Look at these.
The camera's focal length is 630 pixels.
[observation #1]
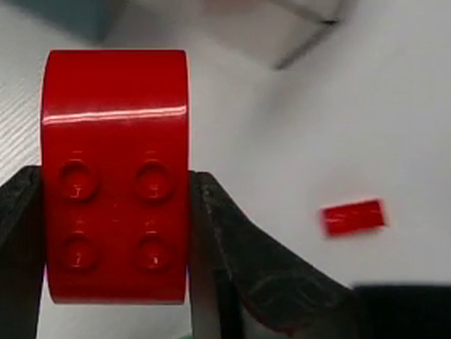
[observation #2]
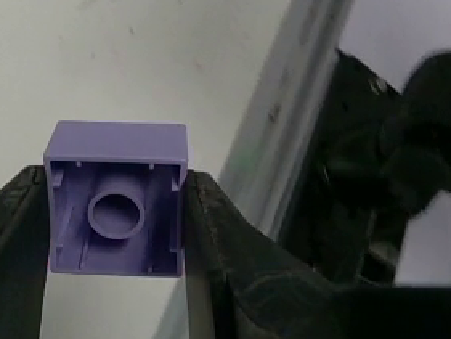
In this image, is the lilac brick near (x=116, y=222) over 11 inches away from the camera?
Nope

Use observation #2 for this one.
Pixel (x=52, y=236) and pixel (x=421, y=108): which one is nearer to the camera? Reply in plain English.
Pixel (x=52, y=236) is closer.

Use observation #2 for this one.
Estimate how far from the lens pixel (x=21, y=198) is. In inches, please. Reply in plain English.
4.7 inches, roughly.

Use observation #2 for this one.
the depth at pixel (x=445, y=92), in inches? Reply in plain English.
Its depth is about 15.5 inches.

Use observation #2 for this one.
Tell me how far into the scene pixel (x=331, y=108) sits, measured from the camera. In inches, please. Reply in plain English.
20.1 inches.

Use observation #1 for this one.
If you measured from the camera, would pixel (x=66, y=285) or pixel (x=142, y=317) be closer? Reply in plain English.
pixel (x=66, y=285)

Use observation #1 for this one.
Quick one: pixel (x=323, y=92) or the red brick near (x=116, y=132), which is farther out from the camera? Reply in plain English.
Probably pixel (x=323, y=92).

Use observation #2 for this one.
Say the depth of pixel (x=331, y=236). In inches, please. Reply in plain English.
I'd say 19.1 inches.

